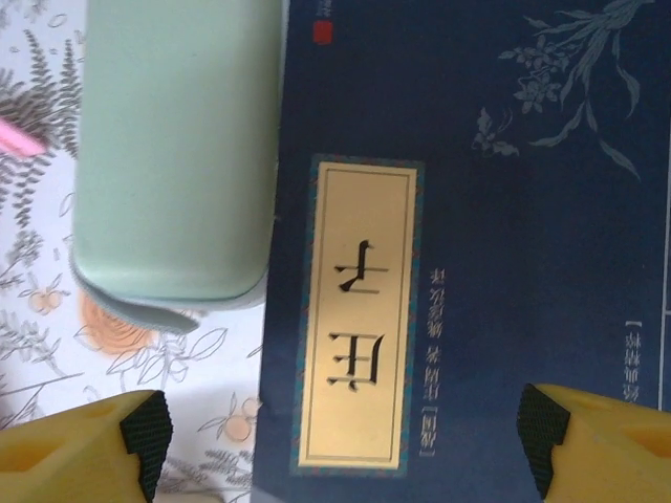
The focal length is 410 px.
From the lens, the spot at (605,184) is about 12.8 centimeters away.
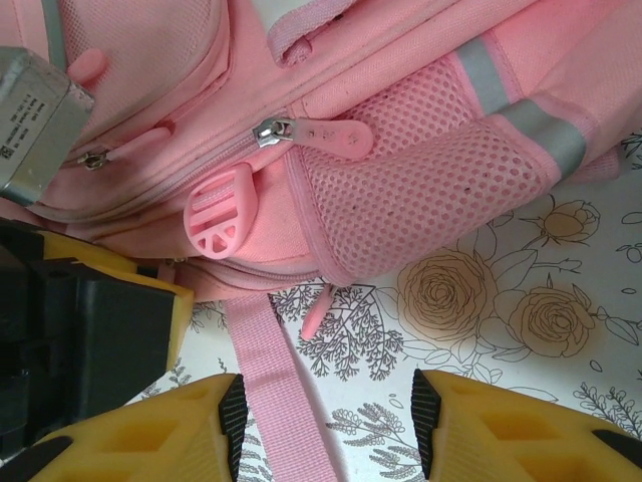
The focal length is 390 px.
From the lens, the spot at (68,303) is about 12.9 centimeters away.
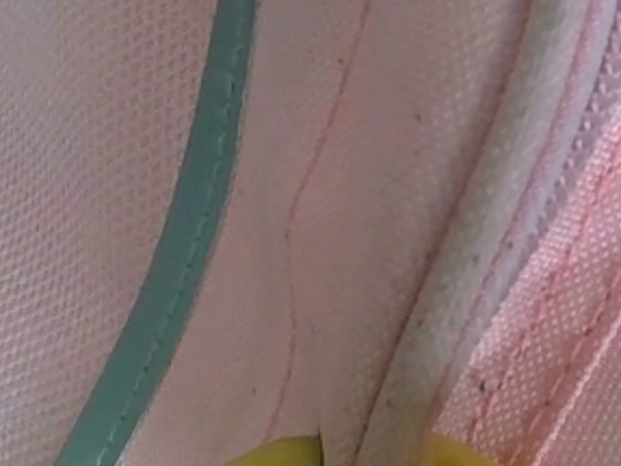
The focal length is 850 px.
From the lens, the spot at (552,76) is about 7.5 centimeters away.
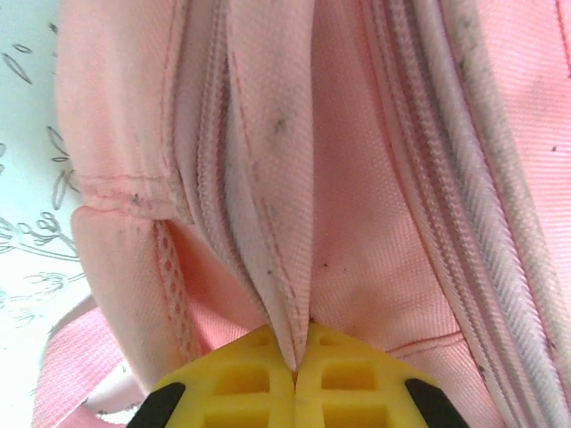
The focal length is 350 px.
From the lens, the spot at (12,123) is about 10.7 centimeters away.
